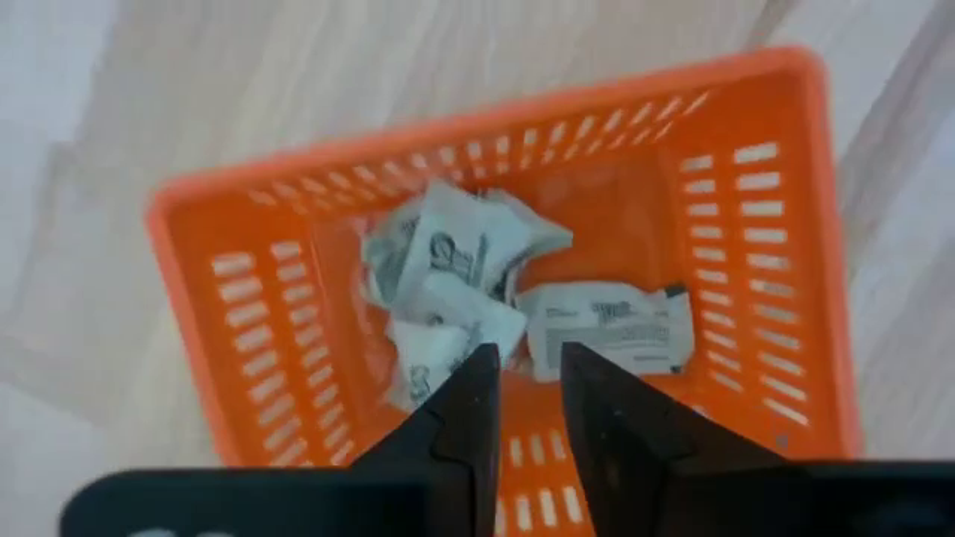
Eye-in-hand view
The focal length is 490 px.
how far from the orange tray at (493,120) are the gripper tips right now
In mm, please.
54 millimeters
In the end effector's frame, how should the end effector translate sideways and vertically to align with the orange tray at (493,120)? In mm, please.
left 8 millimeters / up 51 millimeters
